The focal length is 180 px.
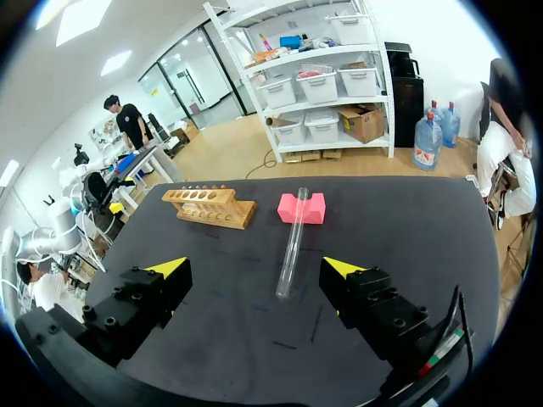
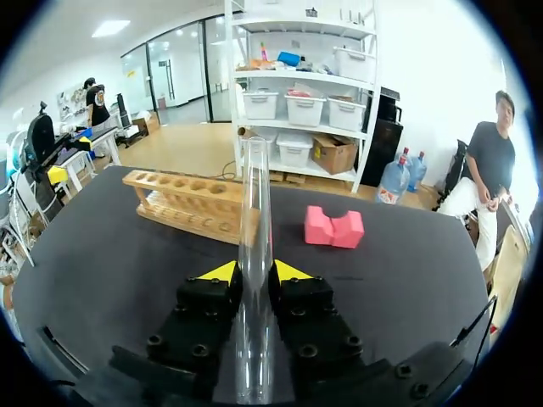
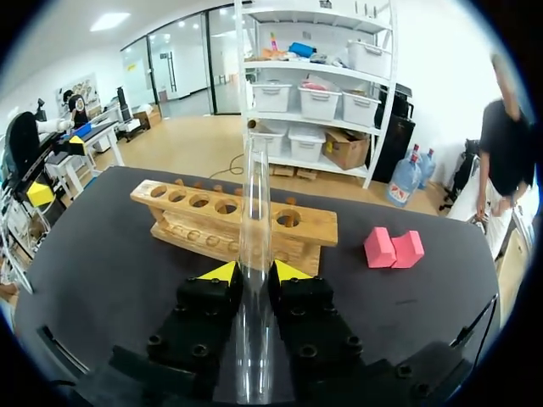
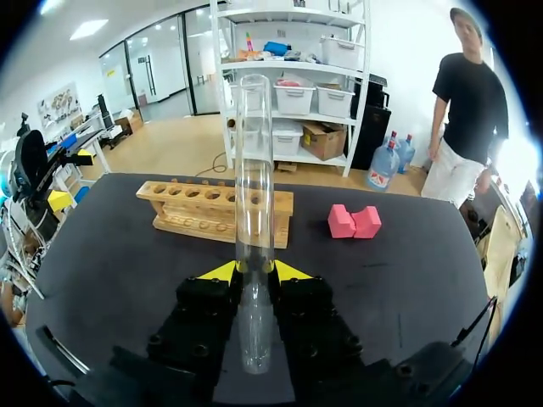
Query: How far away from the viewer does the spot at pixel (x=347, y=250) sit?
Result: about 26 cm
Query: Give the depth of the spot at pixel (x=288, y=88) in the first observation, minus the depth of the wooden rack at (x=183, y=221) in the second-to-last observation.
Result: 99 cm
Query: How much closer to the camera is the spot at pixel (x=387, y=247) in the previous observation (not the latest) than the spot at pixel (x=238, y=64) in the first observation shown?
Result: 99 cm
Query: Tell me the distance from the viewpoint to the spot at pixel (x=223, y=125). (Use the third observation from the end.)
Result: about 314 cm
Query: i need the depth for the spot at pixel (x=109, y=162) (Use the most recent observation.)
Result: about 216 cm
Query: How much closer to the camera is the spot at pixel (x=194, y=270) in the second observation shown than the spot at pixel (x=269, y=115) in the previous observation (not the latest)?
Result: 107 cm
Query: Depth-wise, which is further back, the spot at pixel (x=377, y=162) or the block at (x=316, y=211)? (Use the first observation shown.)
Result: the spot at pixel (x=377, y=162)
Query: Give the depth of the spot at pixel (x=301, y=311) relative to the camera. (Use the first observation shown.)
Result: about 22 cm
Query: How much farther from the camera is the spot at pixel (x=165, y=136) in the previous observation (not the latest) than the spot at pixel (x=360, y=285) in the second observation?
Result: 242 cm
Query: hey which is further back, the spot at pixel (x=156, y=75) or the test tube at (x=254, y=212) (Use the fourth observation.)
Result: the spot at pixel (x=156, y=75)
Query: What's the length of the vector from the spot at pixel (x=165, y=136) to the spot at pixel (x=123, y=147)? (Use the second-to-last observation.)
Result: about 99 cm
